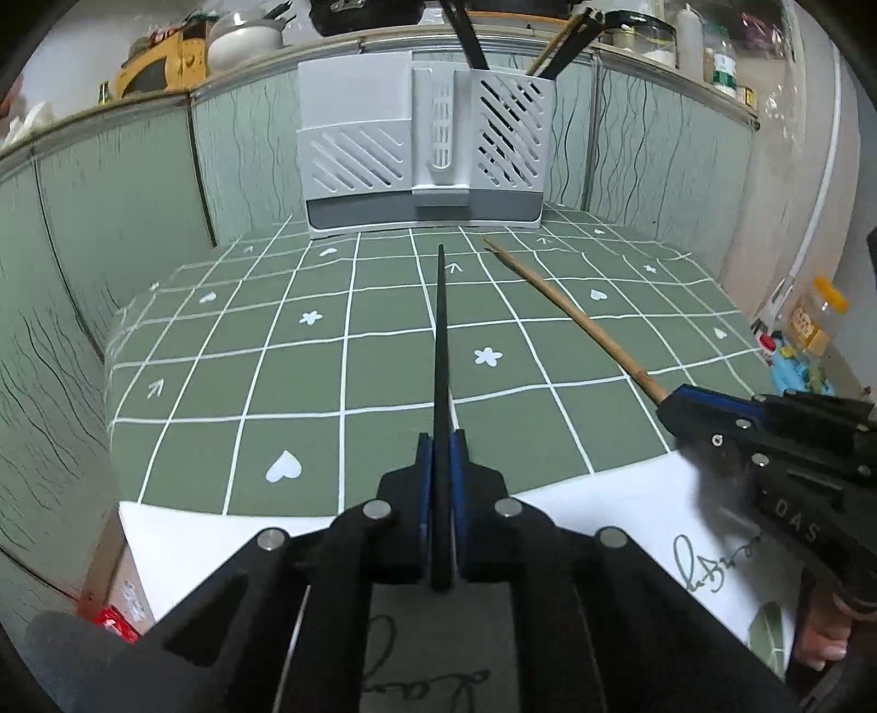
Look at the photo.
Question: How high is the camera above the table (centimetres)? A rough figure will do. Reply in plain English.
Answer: The camera is at 11 centimeters.

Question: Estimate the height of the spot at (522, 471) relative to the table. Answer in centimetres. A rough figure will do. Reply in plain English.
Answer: Its height is 0 centimeters.

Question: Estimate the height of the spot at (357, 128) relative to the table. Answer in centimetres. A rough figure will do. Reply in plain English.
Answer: It's 10 centimeters up.

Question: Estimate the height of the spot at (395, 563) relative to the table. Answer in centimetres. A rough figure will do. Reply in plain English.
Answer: Its height is 4 centimeters.

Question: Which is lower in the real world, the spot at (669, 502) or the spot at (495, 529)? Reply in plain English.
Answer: It's the spot at (669, 502).

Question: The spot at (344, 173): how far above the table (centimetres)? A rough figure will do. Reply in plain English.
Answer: It's 6 centimeters up.

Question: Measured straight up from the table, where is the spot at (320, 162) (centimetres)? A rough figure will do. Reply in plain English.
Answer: Its height is 7 centimeters.

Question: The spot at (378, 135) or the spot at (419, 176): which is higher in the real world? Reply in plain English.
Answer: The spot at (378, 135) is higher.

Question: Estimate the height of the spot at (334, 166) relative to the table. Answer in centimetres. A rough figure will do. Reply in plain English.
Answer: It's 7 centimeters up.

